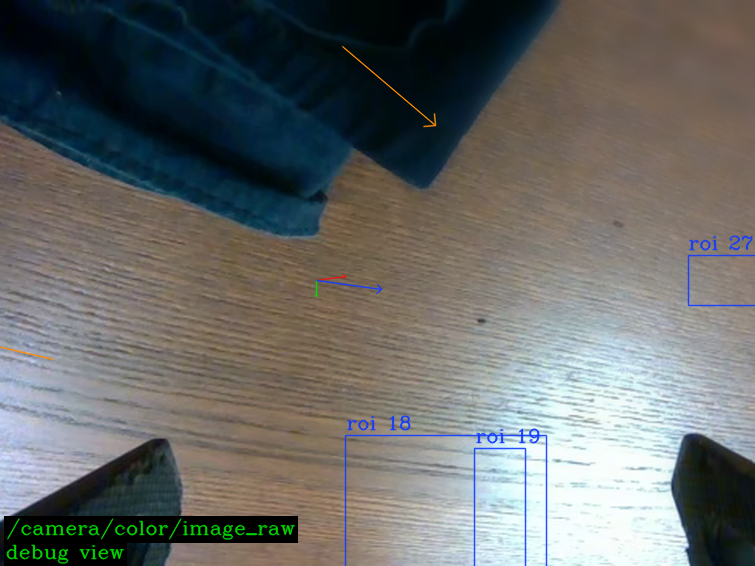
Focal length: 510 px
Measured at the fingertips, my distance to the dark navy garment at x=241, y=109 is 7.8 centimeters.
